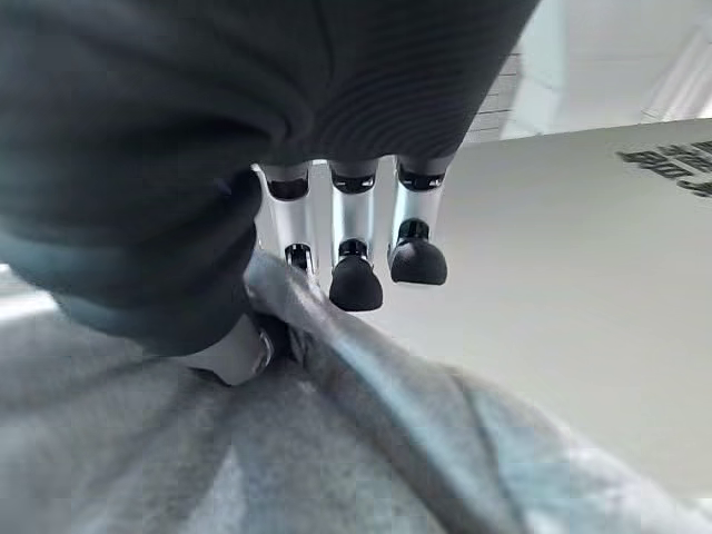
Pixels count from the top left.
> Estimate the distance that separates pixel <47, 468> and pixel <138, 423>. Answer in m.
0.019m
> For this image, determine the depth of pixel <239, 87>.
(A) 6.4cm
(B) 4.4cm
B
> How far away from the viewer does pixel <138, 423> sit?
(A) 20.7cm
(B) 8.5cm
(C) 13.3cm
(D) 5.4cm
B
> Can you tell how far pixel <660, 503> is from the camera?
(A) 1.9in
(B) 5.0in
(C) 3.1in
C
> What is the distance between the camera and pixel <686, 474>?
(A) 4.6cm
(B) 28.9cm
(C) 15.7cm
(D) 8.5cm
C
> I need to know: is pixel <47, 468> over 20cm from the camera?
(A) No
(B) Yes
A
